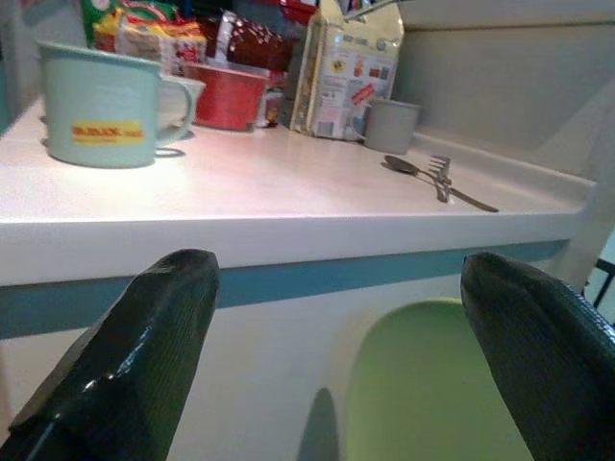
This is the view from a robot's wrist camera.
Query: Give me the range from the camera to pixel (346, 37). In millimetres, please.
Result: 619
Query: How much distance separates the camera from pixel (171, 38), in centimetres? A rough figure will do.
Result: 58
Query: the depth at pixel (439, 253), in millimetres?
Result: 383
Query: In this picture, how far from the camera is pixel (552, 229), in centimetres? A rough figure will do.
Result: 45
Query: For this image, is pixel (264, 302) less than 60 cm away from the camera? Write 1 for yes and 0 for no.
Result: 1
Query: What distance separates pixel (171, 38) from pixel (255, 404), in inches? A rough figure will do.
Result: 20
